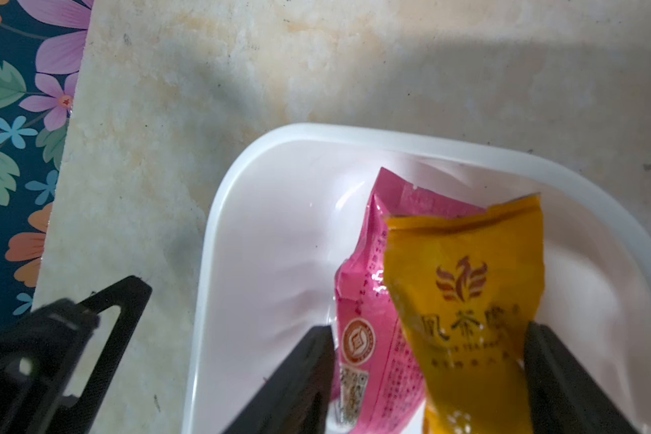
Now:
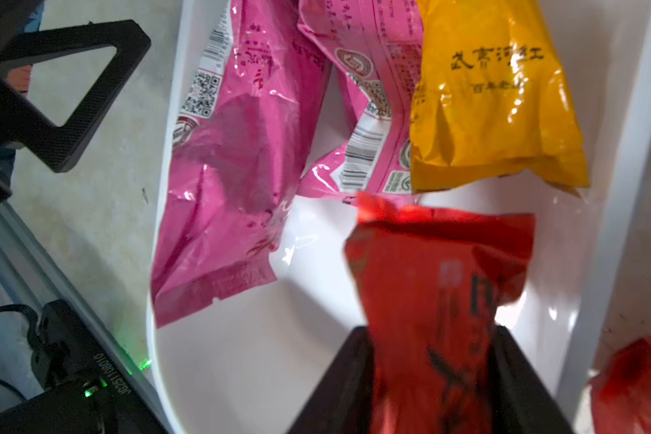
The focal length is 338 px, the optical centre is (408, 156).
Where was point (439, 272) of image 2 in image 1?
out of view
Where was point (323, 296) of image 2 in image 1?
out of view
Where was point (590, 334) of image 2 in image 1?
out of view
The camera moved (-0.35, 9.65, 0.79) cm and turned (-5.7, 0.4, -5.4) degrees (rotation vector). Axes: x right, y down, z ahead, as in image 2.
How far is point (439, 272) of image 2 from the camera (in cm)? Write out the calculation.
In image 1: out of view, so can't triangulate
Depth: about 8.6 cm
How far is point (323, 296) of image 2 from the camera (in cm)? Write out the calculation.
In image 1: out of view, so can't triangulate
Depth: about 17.8 cm
